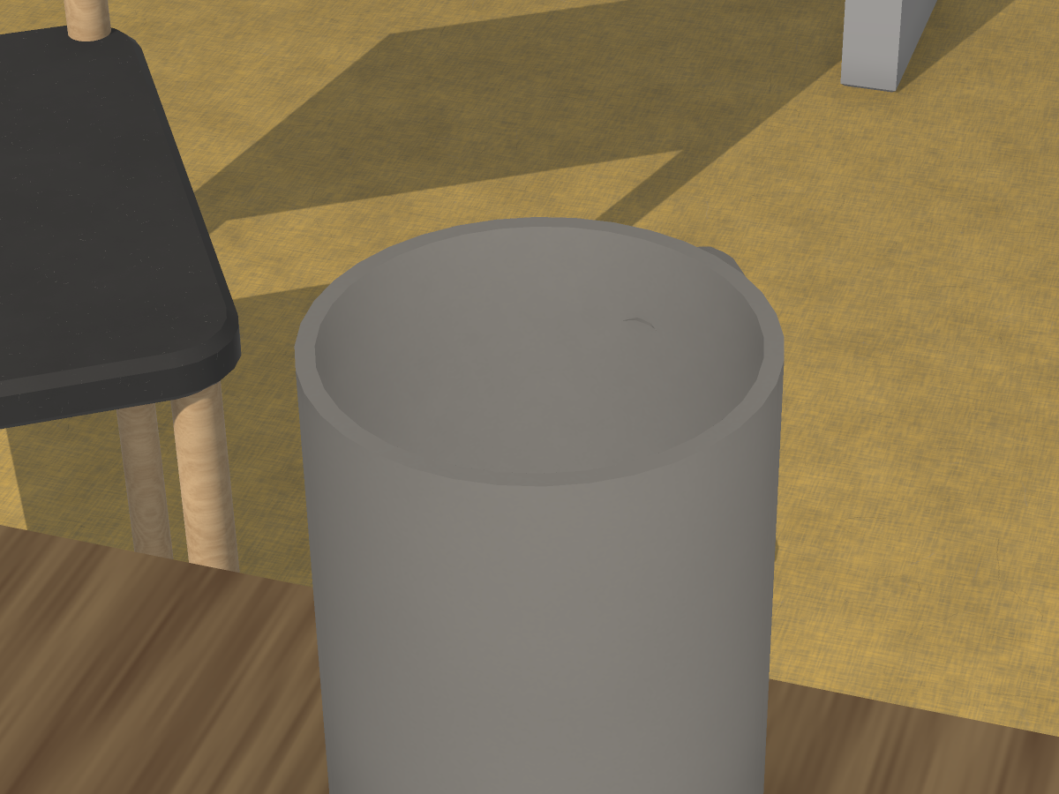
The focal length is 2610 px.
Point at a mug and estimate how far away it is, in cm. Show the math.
Location: (548, 572)
Opposite edges: (306, 505), (777, 505)
Size in pixels = 777 - 306 = 471 px
Actual size ~ 7.0 cm
Distance from the camera = focal length * actual size / size in pixels = 2610 * 7.0 / 471 = 38.8 cm
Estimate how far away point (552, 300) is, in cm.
42.0
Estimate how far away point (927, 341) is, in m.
2.218
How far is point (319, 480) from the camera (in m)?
0.379
